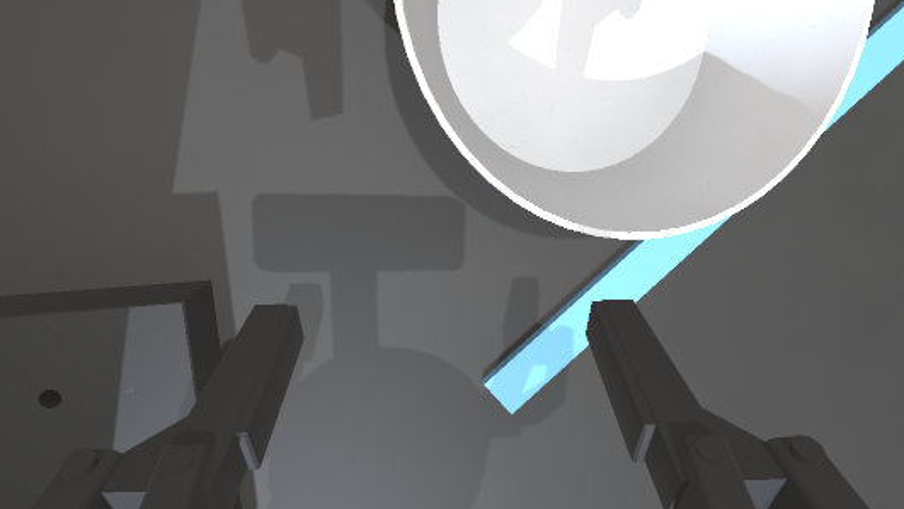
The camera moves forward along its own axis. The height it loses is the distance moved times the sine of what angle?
75 degrees
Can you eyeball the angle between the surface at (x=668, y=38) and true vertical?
90 degrees
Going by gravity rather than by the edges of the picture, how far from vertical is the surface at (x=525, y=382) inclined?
90 degrees
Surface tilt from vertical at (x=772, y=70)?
21 degrees
